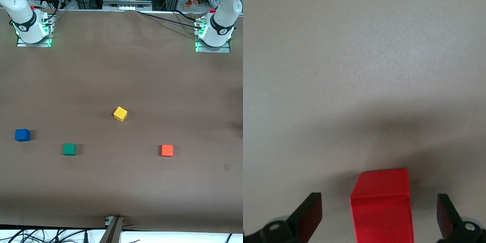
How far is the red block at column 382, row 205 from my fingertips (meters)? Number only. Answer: 0.018
